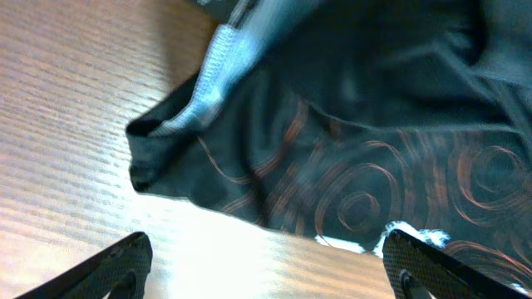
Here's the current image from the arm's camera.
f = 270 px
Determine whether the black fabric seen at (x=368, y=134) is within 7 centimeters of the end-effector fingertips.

no

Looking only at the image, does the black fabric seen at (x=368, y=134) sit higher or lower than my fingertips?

higher

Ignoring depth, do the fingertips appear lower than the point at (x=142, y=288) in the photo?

no

